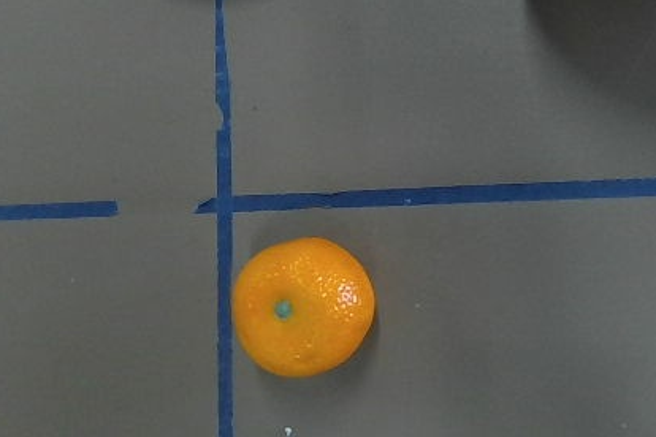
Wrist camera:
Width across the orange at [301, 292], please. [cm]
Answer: About 7cm across.
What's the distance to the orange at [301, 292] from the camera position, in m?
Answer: Roughly 0.37m from the viewpoint.
